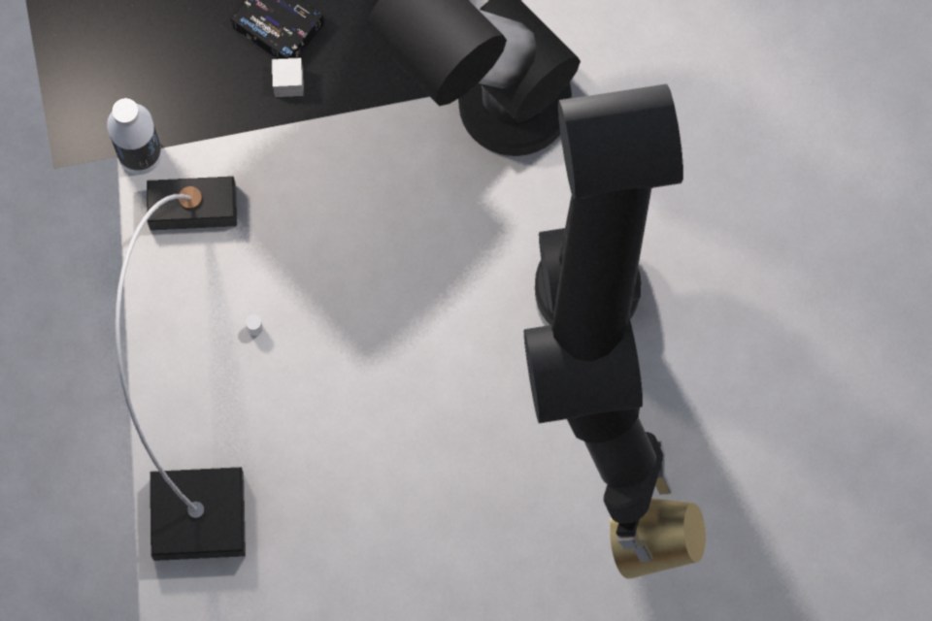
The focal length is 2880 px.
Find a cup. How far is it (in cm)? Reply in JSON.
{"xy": [663, 539], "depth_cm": 300.8}
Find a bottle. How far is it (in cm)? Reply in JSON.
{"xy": [134, 137], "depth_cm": 343.4}
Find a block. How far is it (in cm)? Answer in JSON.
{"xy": [287, 78], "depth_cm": 353.5}
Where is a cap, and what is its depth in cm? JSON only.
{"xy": [253, 325], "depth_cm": 344.9}
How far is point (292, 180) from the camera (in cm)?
353.2
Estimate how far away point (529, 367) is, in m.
2.905
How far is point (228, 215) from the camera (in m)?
3.483
